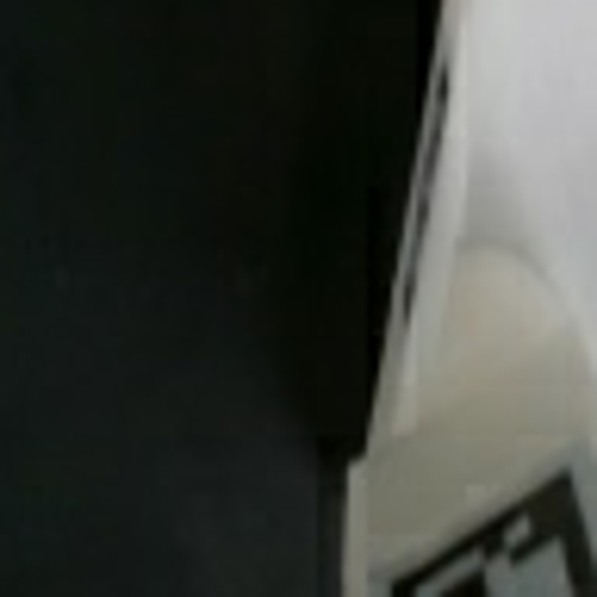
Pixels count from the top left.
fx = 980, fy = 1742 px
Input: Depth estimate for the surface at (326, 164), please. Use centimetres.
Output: Approx. 14.8 centimetres.
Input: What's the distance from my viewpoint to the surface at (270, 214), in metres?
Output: Approx. 0.150 metres.
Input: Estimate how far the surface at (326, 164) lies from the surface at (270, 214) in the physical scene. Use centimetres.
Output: Approx. 0.9 centimetres.
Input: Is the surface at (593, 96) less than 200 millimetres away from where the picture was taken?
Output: Yes.
